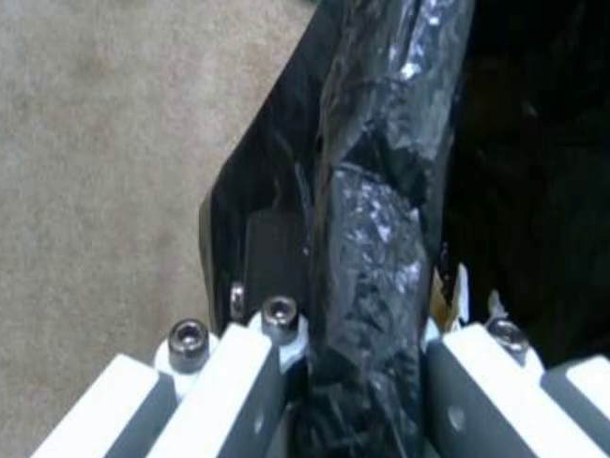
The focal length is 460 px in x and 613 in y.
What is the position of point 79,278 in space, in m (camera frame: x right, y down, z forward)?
(-0.247, 0.040, 0.483)

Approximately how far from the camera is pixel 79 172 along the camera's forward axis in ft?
1.688

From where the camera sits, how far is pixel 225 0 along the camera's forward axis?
0.653m

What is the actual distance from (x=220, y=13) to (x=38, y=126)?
0.271 metres

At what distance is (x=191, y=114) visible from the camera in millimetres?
582

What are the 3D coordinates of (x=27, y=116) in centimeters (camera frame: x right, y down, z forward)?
(-32.9, -9.9, 51.3)

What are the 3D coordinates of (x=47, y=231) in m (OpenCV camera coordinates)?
(-0.286, 0.002, 0.486)

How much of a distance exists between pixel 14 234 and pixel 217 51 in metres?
0.309

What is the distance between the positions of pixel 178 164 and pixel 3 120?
8.08 inches

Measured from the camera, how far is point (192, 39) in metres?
0.615

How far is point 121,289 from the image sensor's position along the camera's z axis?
49.5 centimetres

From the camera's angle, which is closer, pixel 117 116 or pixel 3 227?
pixel 3 227

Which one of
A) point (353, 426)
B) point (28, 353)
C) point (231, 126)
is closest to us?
point (353, 426)

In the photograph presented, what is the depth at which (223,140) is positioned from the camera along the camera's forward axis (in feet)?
1.921

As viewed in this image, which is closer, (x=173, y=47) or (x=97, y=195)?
(x=97, y=195)

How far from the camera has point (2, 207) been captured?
477 mm

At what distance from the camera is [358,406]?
8.8cm

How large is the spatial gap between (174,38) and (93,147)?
163 mm

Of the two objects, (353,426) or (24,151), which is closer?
(353,426)

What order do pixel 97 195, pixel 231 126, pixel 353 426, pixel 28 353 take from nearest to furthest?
pixel 353 426 < pixel 28 353 < pixel 97 195 < pixel 231 126

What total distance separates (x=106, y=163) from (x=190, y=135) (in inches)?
4.18

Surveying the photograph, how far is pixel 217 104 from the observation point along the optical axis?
0.599m

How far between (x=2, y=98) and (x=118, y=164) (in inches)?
5.84
